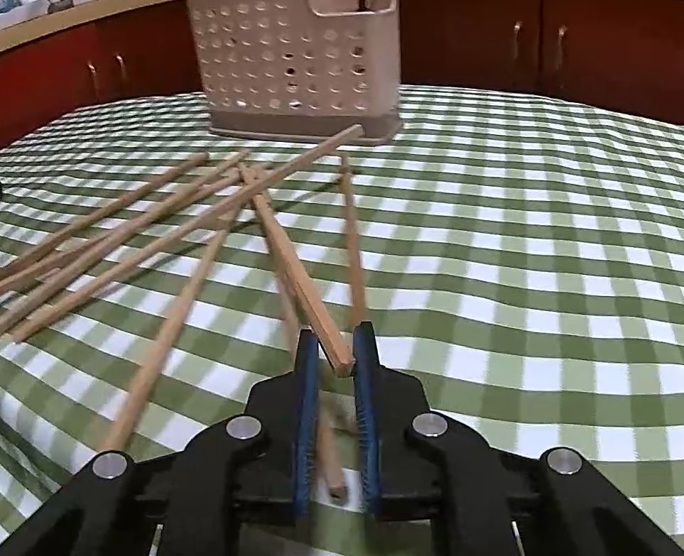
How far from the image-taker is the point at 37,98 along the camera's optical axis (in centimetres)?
63.0

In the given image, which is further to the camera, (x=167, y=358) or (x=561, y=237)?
(x=561, y=237)

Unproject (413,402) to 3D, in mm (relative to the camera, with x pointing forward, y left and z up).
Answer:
(92, -15, -27)

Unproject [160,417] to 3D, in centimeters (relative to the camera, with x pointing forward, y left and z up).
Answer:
(14.4, 6.5, -5.2)

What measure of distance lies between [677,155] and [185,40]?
0.948 metres

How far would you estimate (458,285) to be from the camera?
0.622 ft

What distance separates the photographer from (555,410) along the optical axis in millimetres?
134

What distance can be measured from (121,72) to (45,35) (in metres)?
0.194

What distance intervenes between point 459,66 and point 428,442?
72.1cm

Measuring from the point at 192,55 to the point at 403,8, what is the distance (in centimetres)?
49.7

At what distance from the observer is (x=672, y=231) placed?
0.207 metres

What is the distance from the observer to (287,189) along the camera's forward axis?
0.928 feet

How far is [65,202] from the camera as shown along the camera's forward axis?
305mm

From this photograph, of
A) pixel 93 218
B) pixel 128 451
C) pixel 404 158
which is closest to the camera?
pixel 128 451

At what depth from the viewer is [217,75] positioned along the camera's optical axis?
35.0cm

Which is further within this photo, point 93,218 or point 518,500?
point 93,218

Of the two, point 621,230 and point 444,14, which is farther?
point 444,14

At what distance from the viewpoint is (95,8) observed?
635 mm

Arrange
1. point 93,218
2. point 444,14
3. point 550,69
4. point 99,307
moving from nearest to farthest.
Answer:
point 99,307
point 93,218
point 550,69
point 444,14

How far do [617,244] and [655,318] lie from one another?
0.059 m

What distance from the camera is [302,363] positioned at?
0.355 feet

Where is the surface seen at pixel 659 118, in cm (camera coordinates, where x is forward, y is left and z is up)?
(48.1, -46.7, 21.8)
